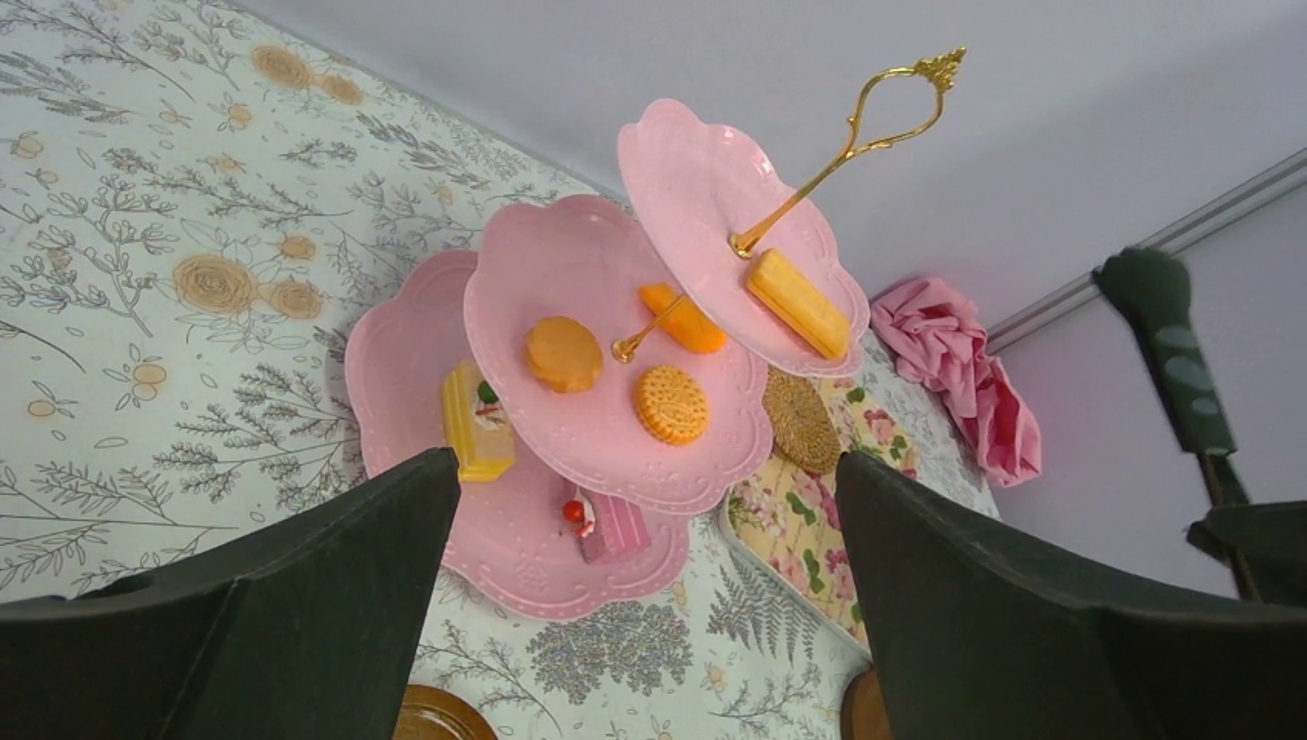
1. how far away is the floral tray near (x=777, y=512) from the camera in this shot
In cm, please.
55.7
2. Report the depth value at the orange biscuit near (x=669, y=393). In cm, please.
37.4
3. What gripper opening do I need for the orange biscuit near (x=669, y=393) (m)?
0.047
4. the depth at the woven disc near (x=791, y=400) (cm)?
62.6
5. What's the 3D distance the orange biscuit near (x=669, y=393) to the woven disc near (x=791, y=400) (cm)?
28.0
